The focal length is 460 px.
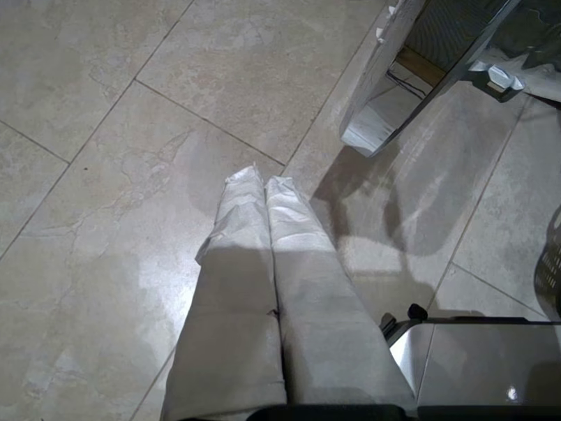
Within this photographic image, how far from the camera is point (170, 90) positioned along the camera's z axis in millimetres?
856

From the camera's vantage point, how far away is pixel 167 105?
848 mm

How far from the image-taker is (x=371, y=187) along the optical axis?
865mm

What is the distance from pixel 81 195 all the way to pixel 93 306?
0.20 m

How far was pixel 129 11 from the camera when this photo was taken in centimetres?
88.4

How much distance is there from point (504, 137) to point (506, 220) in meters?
0.17

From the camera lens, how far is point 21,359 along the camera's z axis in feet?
2.30

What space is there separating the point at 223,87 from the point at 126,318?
46.5 centimetres

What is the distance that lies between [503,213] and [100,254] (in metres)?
0.73

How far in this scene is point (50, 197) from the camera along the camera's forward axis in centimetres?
77.0

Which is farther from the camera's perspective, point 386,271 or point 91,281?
point 386,271

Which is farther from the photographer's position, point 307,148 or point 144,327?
point 307,148

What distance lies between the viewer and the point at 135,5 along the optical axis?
890 mm

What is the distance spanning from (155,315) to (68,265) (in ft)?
0.58

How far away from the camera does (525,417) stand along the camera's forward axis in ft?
1.80

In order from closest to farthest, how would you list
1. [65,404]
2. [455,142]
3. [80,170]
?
1. [65,404]
2. [80,170]
3. [455,142]

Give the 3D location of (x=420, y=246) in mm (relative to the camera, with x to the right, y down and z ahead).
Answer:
(245, 65, 850)

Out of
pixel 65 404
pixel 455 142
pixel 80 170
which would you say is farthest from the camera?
pixel 455 142

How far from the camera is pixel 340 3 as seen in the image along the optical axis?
95.9 centimetres

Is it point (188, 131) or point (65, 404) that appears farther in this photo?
point (188, 131)

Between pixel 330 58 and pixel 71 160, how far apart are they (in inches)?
21.27

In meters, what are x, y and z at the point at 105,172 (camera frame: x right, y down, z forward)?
(-0.321, -0.070, 0.798)

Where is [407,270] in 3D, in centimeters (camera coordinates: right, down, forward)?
(22.0, 10.6, 83.5)
